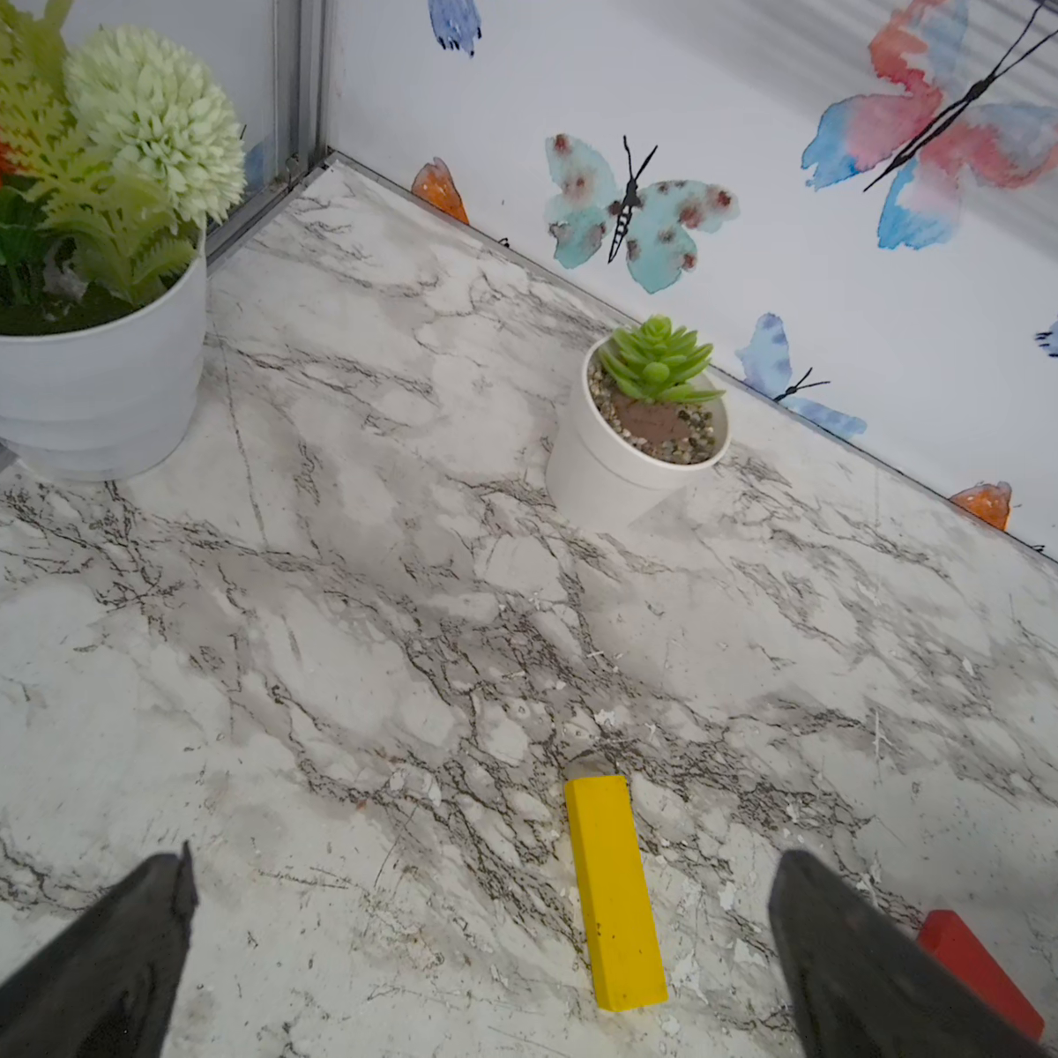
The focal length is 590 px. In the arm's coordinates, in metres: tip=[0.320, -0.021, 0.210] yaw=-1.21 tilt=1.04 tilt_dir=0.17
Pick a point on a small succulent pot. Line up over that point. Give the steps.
Small succulent pot: pixel (641, 430)
Spot straight below the gripper: (334, 902)
Error right in the picture ~ 0.134 m
Error up in the picture ~ 0.211 m
Picture right, in the arm's axes = (cos(yaw), sin(yaw)) = (cos(-1.21), sin(-1.21)) = (0.353, -0.936)
Picture up, in the arm's axes = (-sin(yaw), cos(yaw)) = (0.936, 0.353)
Move = error right * picture right + error up * picture up = 0.134 * (0.353, -0.936) + 0.211 * (0.936, 0.353) = (0.245, -0.051) m
Target = tip + move = (0.320, -0.021) + (0.245, -0.051) = (0.565, -0.072) m
Distance to move = sqrt(0.245**2 + (-0.051)**2) = 0.250 m
Lined up already (within 0.02 m)? 0.250 >= 0.02, so no
